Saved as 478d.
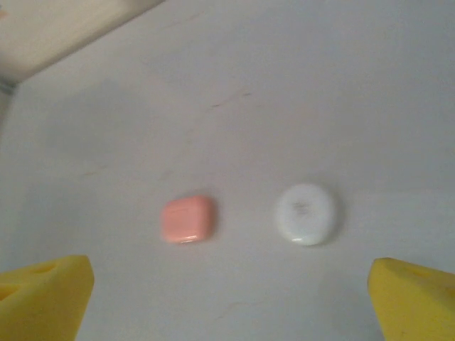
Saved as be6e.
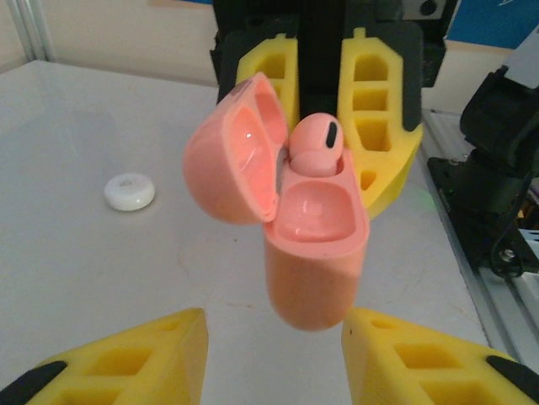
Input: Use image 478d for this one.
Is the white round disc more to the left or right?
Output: right
